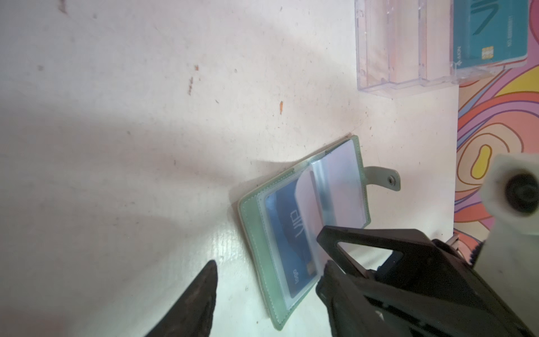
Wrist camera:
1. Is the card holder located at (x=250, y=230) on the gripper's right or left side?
Left.
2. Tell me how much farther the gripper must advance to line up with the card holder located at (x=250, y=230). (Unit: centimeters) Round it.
Approx. 4 centimeters.
